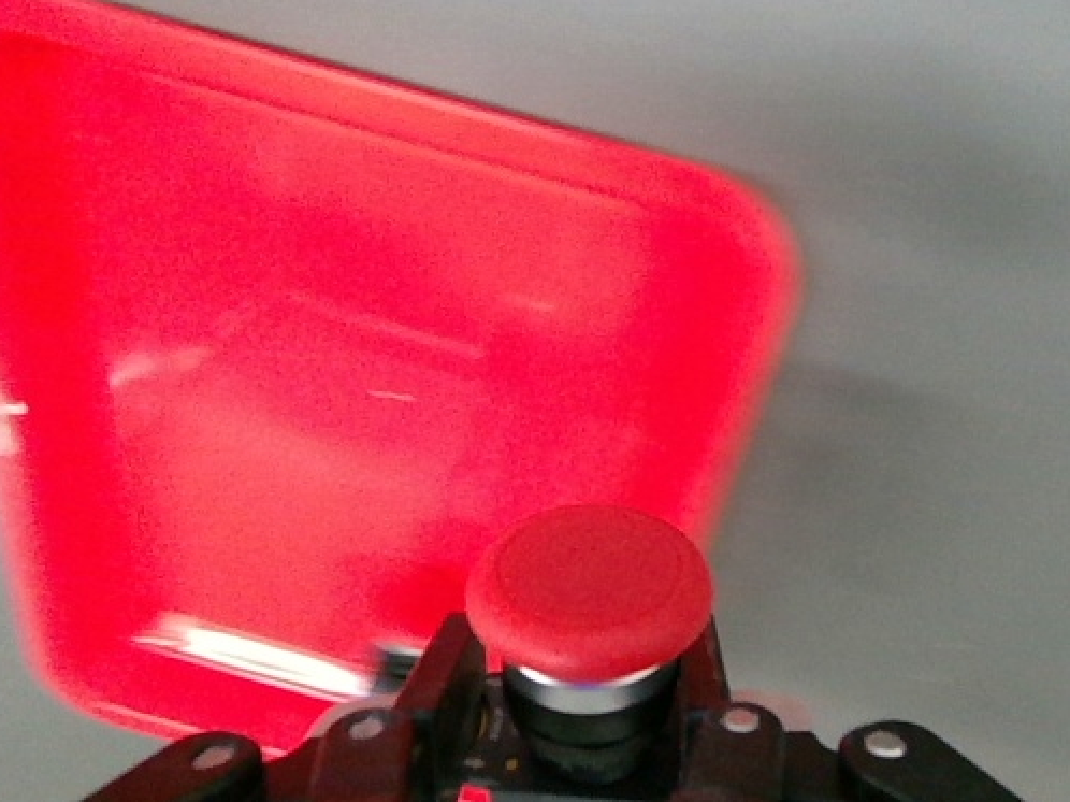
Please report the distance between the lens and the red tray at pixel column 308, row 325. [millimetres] approximately 306 millimetres
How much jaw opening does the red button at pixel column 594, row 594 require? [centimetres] approximately 3.9 centimetres
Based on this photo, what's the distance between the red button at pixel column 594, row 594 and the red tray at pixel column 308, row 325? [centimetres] approximately 21.6 centimetres
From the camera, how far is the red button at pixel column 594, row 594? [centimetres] approximately 12.9 centimetres
